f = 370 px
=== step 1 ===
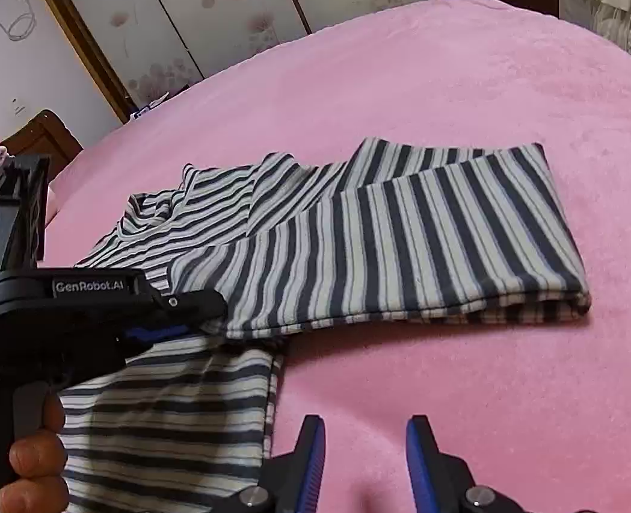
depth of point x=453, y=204 around 21.4 centimeters
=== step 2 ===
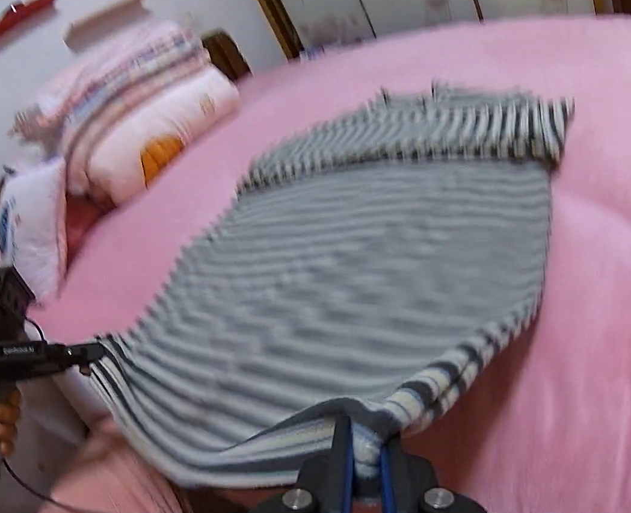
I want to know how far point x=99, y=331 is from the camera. around 48.9 centimeters
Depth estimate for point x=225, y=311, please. around 34.7 centimeters
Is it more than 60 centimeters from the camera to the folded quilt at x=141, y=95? yes
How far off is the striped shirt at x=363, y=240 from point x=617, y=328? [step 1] around 15.4 centimeters
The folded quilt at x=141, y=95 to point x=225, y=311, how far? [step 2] around 100.0 centimeters
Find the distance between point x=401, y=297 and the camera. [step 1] around 18.1 centimeters
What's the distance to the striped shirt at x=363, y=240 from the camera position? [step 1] around 22.7 centimeters
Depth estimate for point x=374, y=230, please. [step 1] around 22.9 centimeters
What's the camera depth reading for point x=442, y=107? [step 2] around 50.7 centimeters
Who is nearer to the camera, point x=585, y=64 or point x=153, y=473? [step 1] point x=153, y=473
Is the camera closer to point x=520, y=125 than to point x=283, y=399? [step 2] no
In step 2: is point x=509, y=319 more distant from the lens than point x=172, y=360 no
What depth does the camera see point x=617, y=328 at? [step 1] around 13.0 centimeters
